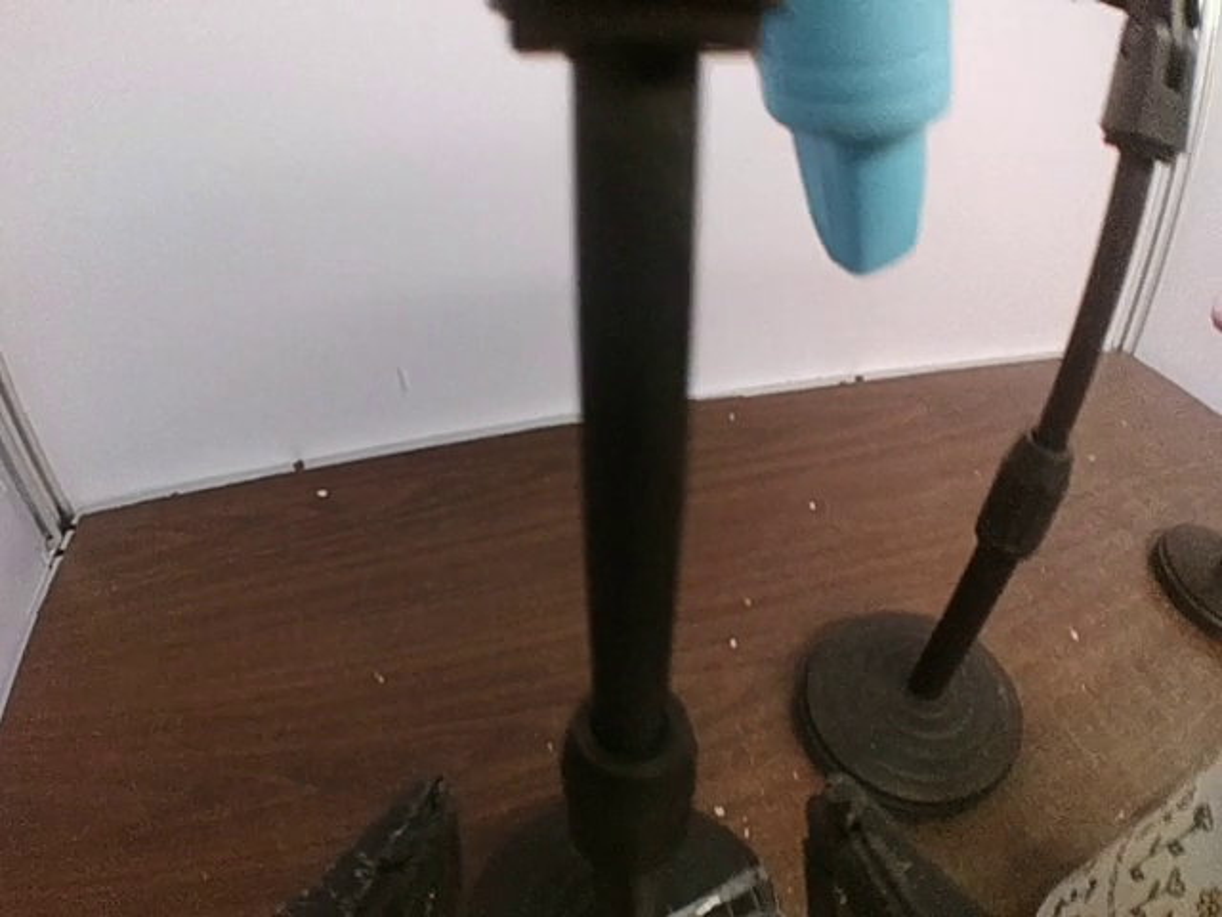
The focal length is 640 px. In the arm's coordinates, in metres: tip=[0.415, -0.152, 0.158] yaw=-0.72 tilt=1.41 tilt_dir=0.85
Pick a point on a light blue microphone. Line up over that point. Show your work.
Light blue microphone: pixel (854, 71)
Where the gripper would land: (634, 815)
Gap right in the image ≈ 0.029 m
Gap up in the image ≈ 0.050 m
Image right, in the arm's axes = (cos(yaw), sin(yaw)) = (cos(-0.72), sin(-0.72)) = (0.752, -0.659)
Image up, in the arm's axes = (-sin(yaw), cos(yaw)) = (0.659, 0.752)
Move = gap right × image right + gap up × image up = 0.029 × (0.752, -0.659) + 0.050 × (0.659, 0.752) = (0.055, 0.018) m
Target = tip + move = (0.415, -0.152) + (0.055, 0.018) = (0.470, -0.134) m
Distance to move = √(0.055² + 0.018²) = 0.058 m
Lined up before the move (within 0.02 m)? 0.058 ≥ 0.02, so no
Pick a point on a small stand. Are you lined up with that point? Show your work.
Small stand: pixel (909, 707)
Where the gripper would land: (634, 815)
Gap right in the image ≈ 0.120 m
Gap up in the image ≈ 0.103 m
Image right, in the arm's axes = (cos(yaw), sin(yaw)) = (cos(-0.72), sin(-0.72)) = (0.752, -0.659)
Image up, in the arm's axes = (-sin(yaw), cos(yaw)) = (0.659, 0.752)
Move = gap right × image right + gap up × image up = 0.120 × (0.752, -0.659) + 0.103 × (0.659, 0.752) = (0.158, -0.002) m
Target = tip + move = (0.415, -0.152) + (0.158, -0.002) = (0.573, -0.154) m
Distance to move = √(0.158² + (-0.002)²) = 0.158 m
Lined up (within 0.02 m)? 0.158 ≥ 0.02, so no
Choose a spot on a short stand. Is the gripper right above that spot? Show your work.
Short stand: pixel (1186, 558)
Where the gripper would land: (634, 815)
Gap right in the image ≈ 0.372 m
Gap up in the image ≈ 0.190 m
Image right, in the arm's axes = (cos(yaw), sin(yaw)) = (cos(-0.72), sin(-0.72)) = (0.752, -0.659)
Image up, in the arm's axes = (-sin(yaw), cos(yaw)) = (0.659, 0.752)
Move = gap right × image right + gap up × image up = 0.372 × (0.752, -0.659) + 0.190 × (0.659, 0.752) = (0.405, -0.102) m
Target = tip + move = (0.415, -0.152) + (0.405, -0.102) = (0.820, -0.254) m
Distance to move = √(0.405² + (-0.102)²) = 0.418 m
Lined up (within 0.02 m)? 0.418 ≥ 0.02, so no
